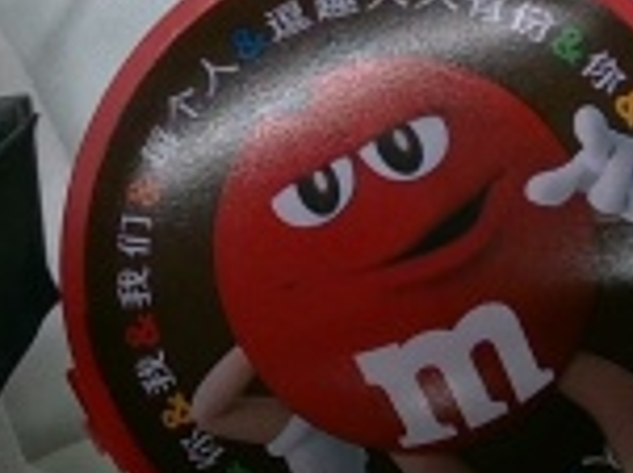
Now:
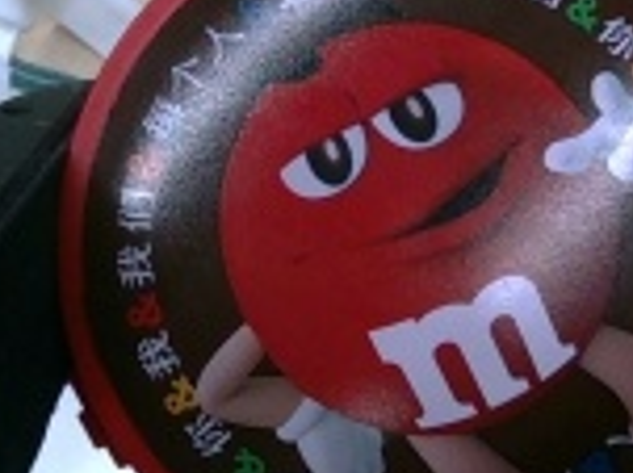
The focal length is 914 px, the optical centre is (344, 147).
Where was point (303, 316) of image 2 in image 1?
moved
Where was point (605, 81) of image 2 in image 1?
moved
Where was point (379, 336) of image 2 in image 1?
moved
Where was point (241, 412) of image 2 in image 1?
moved
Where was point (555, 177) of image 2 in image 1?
moved
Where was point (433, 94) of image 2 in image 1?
moved
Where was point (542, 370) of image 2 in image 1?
moved
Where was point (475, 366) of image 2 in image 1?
moved
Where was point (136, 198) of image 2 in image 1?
moved
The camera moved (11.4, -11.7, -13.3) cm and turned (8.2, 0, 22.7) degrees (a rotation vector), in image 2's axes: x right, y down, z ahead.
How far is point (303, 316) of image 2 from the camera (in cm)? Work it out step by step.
Same point in image 1: it moved, so can't triangulate
Depth ≈ 7.2 cm
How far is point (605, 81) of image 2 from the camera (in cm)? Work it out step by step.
Same point in image 1: it moved, so can't triangulate
Depth ≈ 7.3 cm
